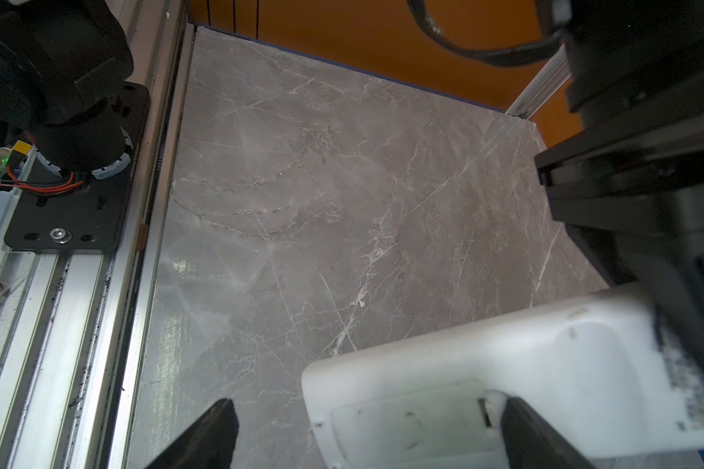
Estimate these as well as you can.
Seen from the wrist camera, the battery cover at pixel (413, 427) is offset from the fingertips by 1.5 centimetres right.
